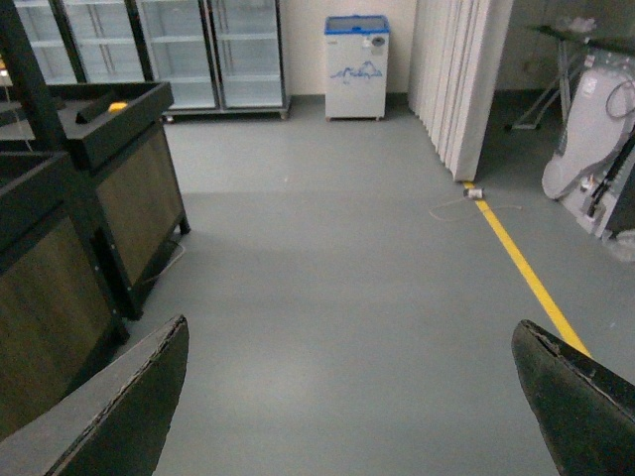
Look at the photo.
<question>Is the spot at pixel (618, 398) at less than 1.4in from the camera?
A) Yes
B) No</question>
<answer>B</answer>
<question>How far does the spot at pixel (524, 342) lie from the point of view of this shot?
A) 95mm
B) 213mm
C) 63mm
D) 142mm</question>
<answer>A</answer>
